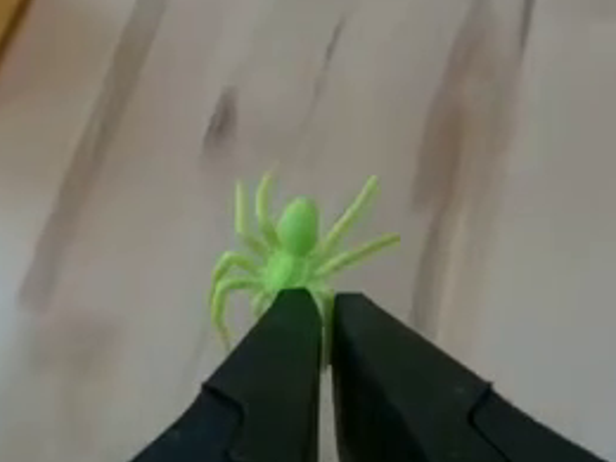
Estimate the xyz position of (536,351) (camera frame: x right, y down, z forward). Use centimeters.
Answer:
(5.3, 2.8, 18.3)

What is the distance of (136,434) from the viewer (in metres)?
0.199

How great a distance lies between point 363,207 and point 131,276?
6.9cm

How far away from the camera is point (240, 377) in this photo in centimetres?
7.7

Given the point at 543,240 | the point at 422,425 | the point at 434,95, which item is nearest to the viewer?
the point at 422,425

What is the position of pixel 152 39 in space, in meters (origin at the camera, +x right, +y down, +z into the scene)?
(-0.052, -0.065, 0.252)

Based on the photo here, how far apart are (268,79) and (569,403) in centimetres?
12.4

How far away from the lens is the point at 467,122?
0.693 feet

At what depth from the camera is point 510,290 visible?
0.191 m

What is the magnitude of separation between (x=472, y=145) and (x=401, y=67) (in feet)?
0.110

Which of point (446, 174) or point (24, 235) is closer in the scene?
point (446, 174)

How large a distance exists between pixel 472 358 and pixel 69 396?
107 mm

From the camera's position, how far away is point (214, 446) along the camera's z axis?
0.064 m

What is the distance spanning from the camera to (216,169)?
0.226 metres

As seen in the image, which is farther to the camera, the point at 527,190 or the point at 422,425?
the point at 527,190

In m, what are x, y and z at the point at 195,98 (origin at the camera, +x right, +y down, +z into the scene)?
(-0.036, -0.042, 0.237)

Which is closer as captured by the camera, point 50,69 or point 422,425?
point 422,425

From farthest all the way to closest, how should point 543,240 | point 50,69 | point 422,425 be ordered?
1. point 50,69
2. point 543,240
3. point 422,425

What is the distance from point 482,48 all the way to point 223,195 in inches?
3.33

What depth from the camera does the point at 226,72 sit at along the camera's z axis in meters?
0.239

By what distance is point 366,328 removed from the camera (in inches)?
3.66

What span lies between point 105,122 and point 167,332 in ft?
0.252

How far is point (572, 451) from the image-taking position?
66 millimetres
